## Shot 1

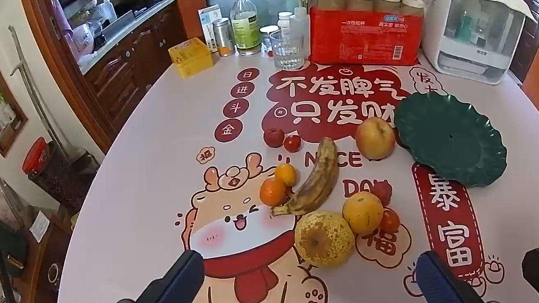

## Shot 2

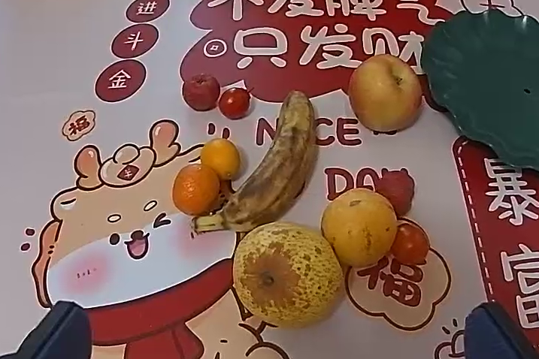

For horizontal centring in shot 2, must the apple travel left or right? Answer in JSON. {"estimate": "left"}
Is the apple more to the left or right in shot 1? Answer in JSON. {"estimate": "right"}
